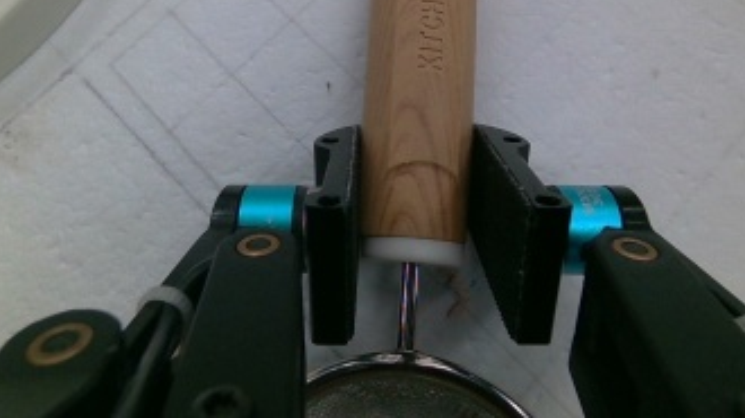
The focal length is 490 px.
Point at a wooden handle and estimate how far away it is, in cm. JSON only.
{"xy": [418, 102], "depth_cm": 8.4}
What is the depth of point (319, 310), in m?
0.074
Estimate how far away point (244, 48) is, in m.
0.119
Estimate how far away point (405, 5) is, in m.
0.090
